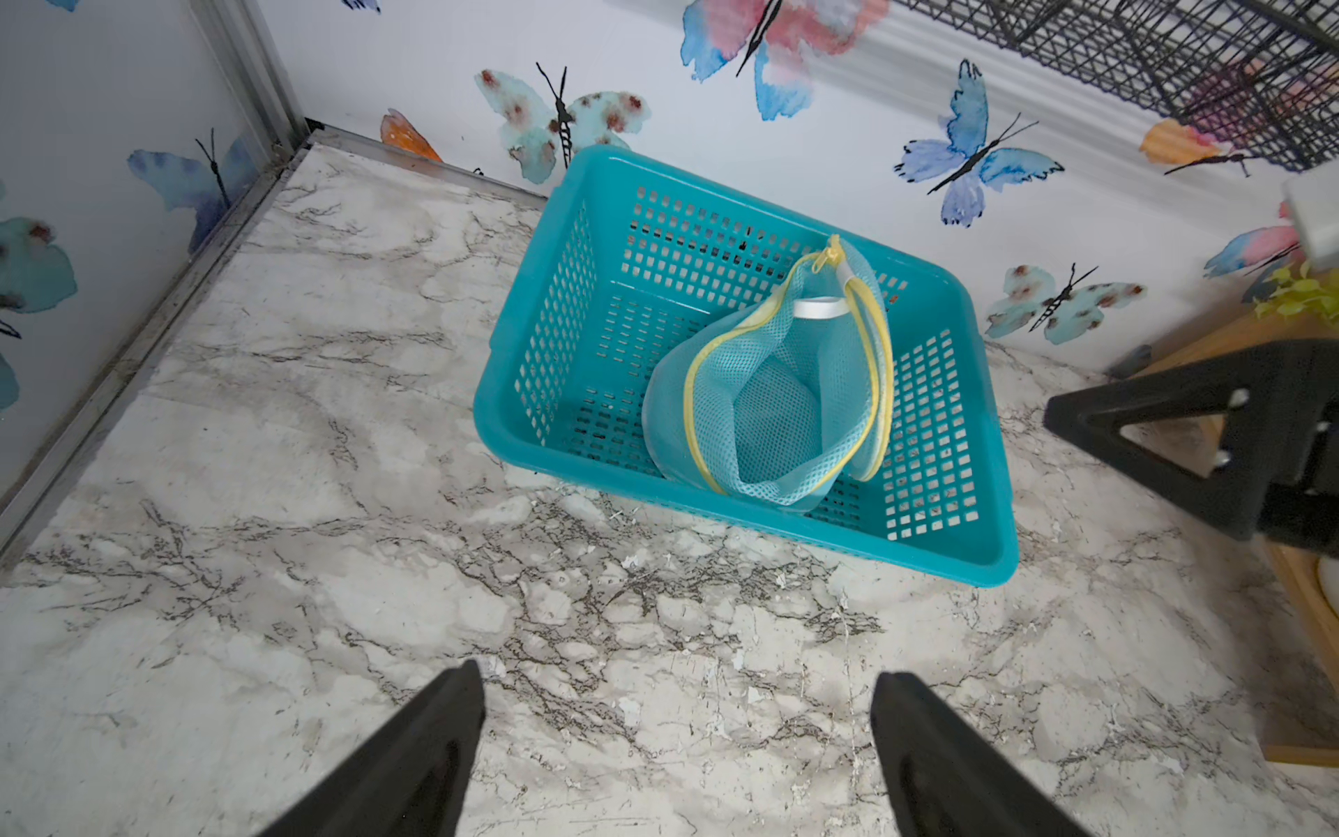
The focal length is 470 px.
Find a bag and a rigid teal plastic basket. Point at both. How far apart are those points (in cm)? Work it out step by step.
Bag: pixel (769, 396), depth ≈ 42.3 cm
Rigid teal plastic basket: pixel (657, 248), depth ≈ 41.8 cm
Offset in the image plane ≈ 15.9 cm
Depth offset = 42.3 − 41.8 = 0.5 cm
Distance = √(offset in the image plane² + depth offset²) = √(15.9² + 0.5²) = 15.9 cm
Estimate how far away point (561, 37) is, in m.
0.376
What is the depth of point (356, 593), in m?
0.294
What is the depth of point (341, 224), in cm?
40.2
